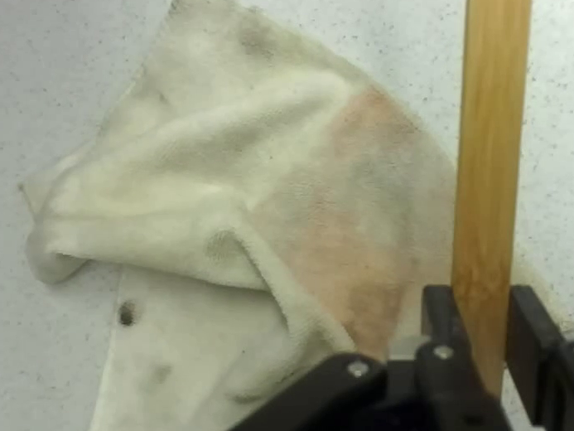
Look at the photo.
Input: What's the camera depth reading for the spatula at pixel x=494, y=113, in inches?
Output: 5.9
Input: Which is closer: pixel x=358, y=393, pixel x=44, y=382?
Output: pixel x=358, y=393
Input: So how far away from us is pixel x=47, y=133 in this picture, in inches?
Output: 15.9
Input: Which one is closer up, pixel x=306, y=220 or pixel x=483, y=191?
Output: pixel x=483, y=191
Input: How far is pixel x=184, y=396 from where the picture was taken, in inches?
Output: 13.6
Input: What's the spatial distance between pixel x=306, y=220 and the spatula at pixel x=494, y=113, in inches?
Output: 7.3
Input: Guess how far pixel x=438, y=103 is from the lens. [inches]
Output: 12.2
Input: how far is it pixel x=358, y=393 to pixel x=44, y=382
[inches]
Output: 12.8
